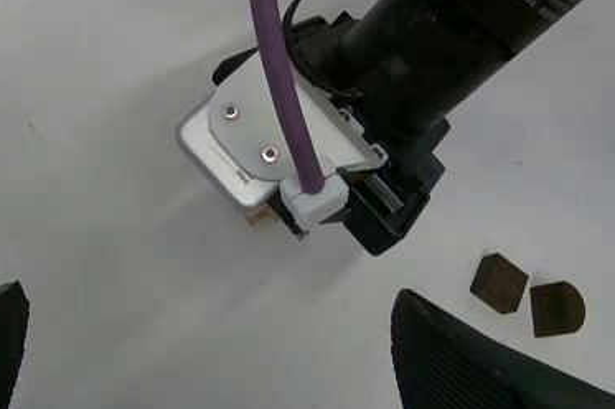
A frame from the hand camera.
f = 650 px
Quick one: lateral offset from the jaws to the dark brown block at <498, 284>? 18.1 centimeters right.
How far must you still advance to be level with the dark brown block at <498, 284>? 16.1 centimeters.
